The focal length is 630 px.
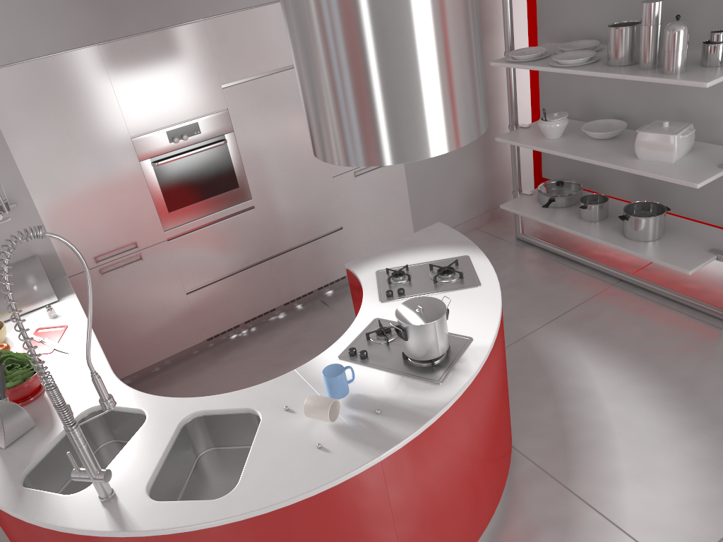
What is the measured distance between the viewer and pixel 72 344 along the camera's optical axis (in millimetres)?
2913

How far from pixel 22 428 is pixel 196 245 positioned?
1.79 meters

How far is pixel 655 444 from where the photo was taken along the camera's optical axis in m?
2.94

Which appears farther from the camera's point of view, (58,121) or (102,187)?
(102,187)

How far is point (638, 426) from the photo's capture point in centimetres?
305

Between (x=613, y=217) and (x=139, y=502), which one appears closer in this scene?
(x=139, y=502)

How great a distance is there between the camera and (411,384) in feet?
7.37

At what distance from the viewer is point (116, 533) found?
1.88m

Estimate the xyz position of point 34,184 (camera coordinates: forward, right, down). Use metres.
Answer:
(3.37, -1.76, -0.47)

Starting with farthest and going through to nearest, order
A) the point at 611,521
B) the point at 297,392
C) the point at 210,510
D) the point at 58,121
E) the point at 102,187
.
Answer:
the point at 102,187 > the point at 58,121 > the point at 611,521 > the point at 297,392 > the point at 210,510

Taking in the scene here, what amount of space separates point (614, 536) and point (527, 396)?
908 mm

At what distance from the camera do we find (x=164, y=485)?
2129 millimetres

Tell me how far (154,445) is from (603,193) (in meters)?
3.52

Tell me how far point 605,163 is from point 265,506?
2752 millimetres

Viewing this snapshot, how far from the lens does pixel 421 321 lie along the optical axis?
2223mm

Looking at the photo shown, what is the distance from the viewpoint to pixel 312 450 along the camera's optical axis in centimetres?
204

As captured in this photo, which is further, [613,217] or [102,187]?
[613,217]

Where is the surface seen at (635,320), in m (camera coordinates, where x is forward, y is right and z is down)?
(3.78, 1.65, 0.30)

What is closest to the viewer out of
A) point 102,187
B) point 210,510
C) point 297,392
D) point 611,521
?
point 210,510

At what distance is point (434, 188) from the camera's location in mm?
4866

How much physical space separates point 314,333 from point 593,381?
1.80 metres

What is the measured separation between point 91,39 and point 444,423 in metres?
2.69

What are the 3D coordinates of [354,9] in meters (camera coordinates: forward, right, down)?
(1.80, -0.02, -0.75)
